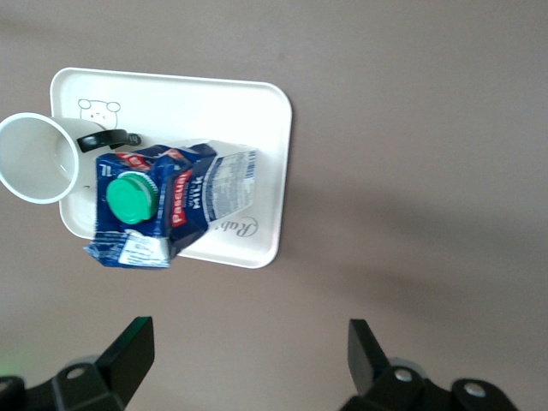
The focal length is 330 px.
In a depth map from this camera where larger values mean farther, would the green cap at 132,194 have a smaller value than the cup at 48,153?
Yes

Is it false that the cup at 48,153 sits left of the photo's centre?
No

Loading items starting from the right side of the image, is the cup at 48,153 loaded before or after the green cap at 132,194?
After

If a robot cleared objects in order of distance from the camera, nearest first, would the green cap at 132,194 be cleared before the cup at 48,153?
Yes

